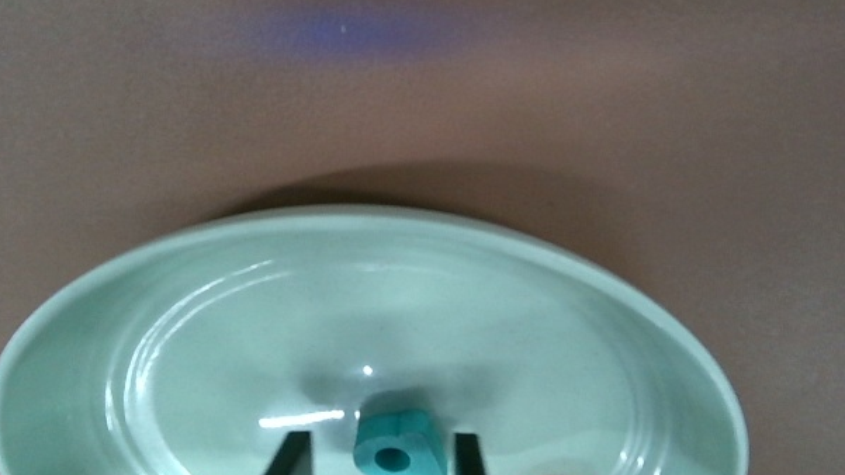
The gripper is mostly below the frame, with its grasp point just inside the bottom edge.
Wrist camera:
The gripper must shift which way to line up with the green plate seen at (137, 335), left or right?
Left
What's the depth to the green plate seen at (137, 335)? Answer in cm.
Approximately 13.7 cm
From the hand camera, give the green plate seen at (137, 335)'s vertical offset from the gripper centerline. Answer in cm.
Up: 4.5 cm
